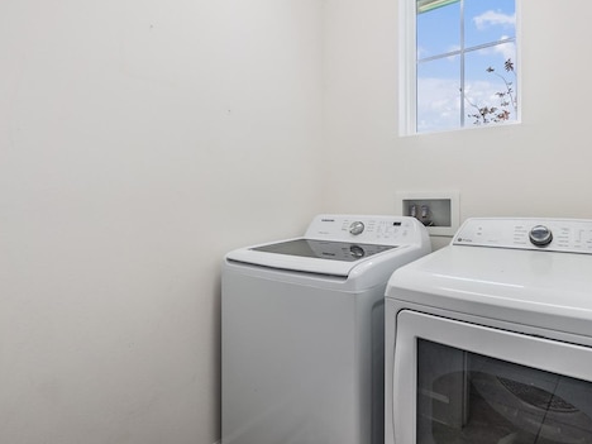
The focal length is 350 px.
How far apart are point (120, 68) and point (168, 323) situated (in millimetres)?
845

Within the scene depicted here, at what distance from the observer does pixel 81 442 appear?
1.09 meters

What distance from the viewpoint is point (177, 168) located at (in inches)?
49.8

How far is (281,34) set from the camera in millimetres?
1648

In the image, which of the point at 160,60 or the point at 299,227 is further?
the point at 299,227

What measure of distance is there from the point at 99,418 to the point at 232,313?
47cm

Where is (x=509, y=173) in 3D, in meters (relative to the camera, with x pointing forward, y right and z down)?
(1.31, 0.87, -0.19)

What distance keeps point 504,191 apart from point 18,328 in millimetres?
1639

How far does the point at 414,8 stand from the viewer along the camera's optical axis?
1.68m

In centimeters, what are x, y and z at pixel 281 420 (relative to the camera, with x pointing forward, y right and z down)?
(117, -4, 65)

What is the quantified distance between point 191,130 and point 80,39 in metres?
0.40

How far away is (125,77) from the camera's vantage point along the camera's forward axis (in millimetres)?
1125

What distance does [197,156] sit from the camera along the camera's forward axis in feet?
4.34

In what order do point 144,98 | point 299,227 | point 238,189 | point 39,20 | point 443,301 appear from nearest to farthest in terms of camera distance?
point 443,301 → point 39,20 → point 144,98 → point 238,189 → point 299,227

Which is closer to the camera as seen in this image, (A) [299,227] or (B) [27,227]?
(B) [27,227]

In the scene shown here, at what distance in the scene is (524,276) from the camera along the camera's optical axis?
757 mm

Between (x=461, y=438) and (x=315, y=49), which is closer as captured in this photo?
(x=461, y=438)

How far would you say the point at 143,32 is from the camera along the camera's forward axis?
1.16 meters

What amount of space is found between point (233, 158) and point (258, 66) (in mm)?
455

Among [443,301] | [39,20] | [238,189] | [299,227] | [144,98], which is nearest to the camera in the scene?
[443,301]

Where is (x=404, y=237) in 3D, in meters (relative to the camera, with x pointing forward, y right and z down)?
(1.35, 0.44, 0.06)

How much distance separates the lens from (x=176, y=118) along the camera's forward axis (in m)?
1.26

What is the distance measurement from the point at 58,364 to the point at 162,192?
22.0 inches
